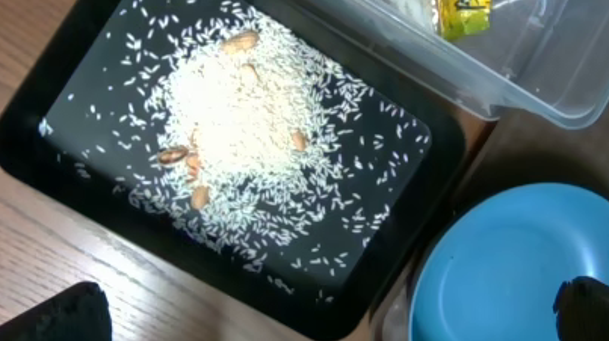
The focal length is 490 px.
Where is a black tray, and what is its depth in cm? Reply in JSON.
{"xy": [46, 165], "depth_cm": 33.8}
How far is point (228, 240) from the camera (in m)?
0.36
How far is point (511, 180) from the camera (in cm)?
40.3
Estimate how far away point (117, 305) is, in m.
0.36
